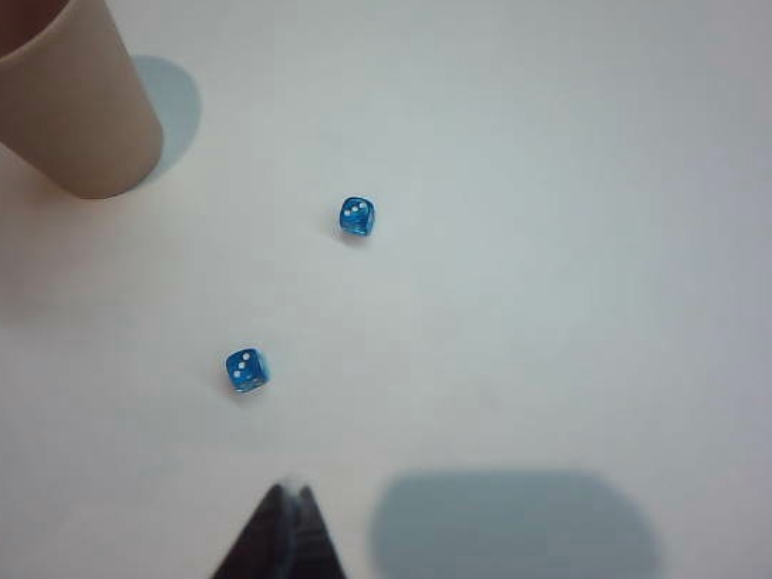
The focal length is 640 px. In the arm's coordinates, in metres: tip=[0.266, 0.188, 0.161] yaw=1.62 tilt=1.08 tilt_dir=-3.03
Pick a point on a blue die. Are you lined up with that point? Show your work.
Blue die: at (246, 366)
Spot straight below the gripper: (376, 558)
Gap right in the picture ~ -0.045 m
Gap up in the picture ~ 0.059 m
Picture right, in the arm's axes = (cos(yaw), sin(yaw)) = (cos(1.62), sin(1.62)) = (-0.049, 0.999)
Picture up, in the arm's axes = (-sin(yaw), cos(yaw)) = (-0.999, -0.049)
Move = gap right * picture right + gap up * picture up = -0.045 * (-0.049, 0.999) + 0.059 * (-0.999, -0.049) = (-0.057, -0.048) m
Target = tip + move = (0.266, 0.188) + (-0.057, -0.048) = (0.209, 0.140) m
Distance to move = sqrt((-0.057)**2 + (-0.048)**2) = 0.075 m
Lined up (within 0.02 m)? 0.075 >= 0.02, so no
